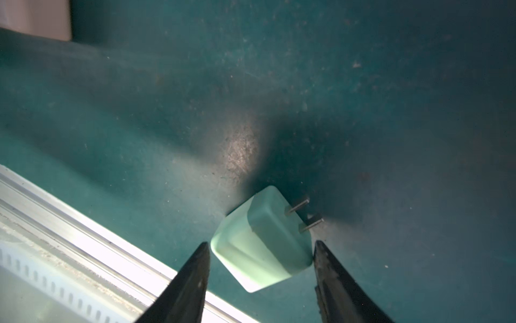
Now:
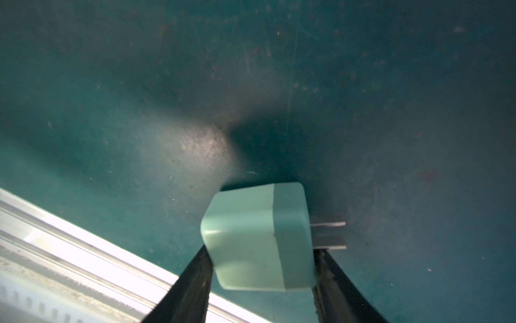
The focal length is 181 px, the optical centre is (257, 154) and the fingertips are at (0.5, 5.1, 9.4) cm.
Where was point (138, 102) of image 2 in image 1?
[143, 127]
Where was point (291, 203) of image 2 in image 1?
[261, 202]
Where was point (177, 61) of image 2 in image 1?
[167, 98]
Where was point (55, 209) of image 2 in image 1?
[86, 211]
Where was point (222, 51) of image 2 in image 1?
[196, 90]
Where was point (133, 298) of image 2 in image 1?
[141, 292]
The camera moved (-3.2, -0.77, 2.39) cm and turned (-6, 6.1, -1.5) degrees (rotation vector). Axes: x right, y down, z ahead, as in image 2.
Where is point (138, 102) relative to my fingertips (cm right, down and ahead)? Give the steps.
In image 1: (143, 127)
Lens distortion: small
With the camera's turn undone = (143, 127) rotated by (6, -6.1, 1.5) degrees = (112, 101)
Parallax in x = 112 − 138 = -26 px
Pixels from centre = 112 − 257 = -145 px
Depth = (focal length × move right − pixels from centre × move ahead) ÷ parallax = (181 × (-3.2) − (-145) × 2.39) ÷ (-26) = (-579.2 − (-346.55)) ÷ (-26) = -232.65 ÷ (-26) = 8.9 cm
Right of the camera ≈ -5.9 cm
Down from the camera ≈ -2.4 cm
From the fingertips = (right, down, depth) − fingertips = (-5.9, -2.4, 8.9) − (0.5, 5.1, 9.4) = (-6.4, -7.5, -0.5) cm
If I closed now, would that point be between the fingertips? no
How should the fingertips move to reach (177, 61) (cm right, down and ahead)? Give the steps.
In image 1: (167, 98)
Lens distortion: small
With the camera's turn undone = (167, 98) rotated by (6, -6.1, 1.5) degrees = (139, 69)
Parallax in x = 139 − 177 = -38 px
Pixels from centre = 139 − 257 = -118 px
Depth = (focal length × move right − pixels from centre × move ahead) ÷ parallax = (181 × (-3.2) − (-118) × 2.39) ÷ (-38) = (-579.2 − (-282.02)) ÷ (-38) = -297.18 ÷ (-38) = 7.8 cm
Right of the camera ≈ -3.5 cm
Down from the camera ≈ -3.7 cm
From the fingertips = (right, down, depth) − fingertips = (-3.5, -3.7, 7.8) − (0.5, 5.1, 9.4) = (-4.0, -8.8, -1.6) cm
If I closed now, would that point be between the fingertips? no
